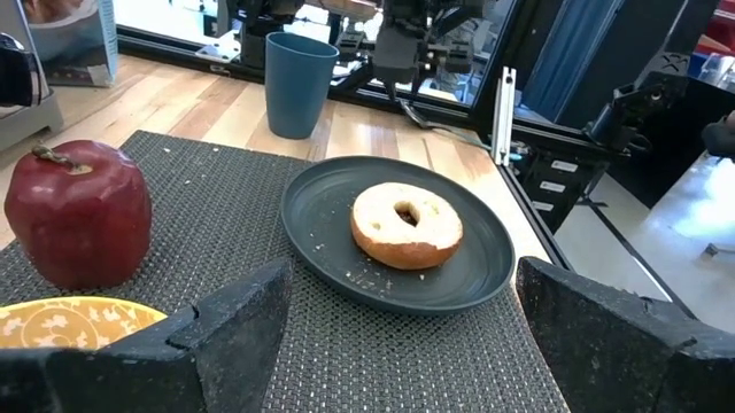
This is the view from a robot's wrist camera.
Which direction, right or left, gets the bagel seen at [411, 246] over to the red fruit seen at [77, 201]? left
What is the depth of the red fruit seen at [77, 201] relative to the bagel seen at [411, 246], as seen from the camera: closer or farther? closer
